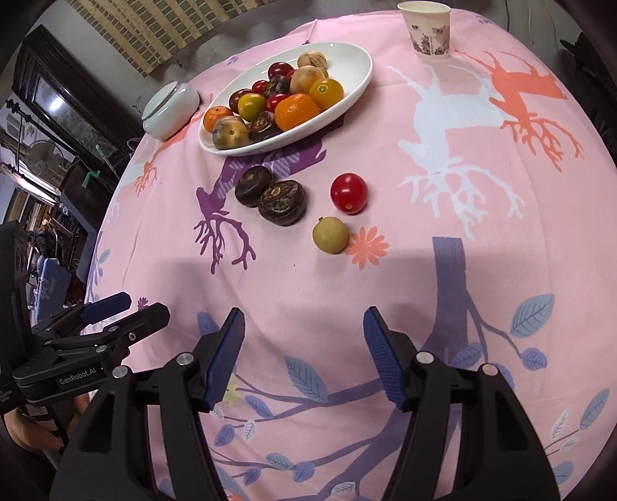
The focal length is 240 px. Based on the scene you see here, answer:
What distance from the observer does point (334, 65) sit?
0.868 feet

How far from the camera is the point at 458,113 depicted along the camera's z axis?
171 mm

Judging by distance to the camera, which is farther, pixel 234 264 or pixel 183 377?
pixel 234 264

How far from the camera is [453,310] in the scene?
5.33 inches

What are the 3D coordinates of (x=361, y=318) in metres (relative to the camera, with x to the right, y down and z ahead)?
(0.040, 0.047, 0.159)

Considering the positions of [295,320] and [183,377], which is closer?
[183,377]

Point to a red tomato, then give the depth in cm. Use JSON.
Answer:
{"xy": [349, 192], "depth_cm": 17.2}

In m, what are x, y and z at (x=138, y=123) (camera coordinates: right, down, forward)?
(-1.078, -0.826, 1.075)

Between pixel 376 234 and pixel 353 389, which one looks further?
pixel 376 234

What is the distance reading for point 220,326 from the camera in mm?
202

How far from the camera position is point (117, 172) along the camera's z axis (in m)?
1.175

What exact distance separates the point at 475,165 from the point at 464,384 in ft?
0.571

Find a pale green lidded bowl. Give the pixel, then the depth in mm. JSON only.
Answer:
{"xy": [169, 103], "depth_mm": 340}

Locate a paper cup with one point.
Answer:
[428, 28]

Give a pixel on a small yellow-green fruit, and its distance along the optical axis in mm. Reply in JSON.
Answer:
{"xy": [330, 235], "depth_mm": 167}

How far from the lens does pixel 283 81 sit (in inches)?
9.73

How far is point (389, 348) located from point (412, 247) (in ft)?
0.323

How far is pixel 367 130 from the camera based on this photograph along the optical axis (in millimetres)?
211

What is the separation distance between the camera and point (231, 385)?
177mm

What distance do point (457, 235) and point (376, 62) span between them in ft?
0.891

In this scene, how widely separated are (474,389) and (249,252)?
0.651 ft

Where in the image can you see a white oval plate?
(358, 80)
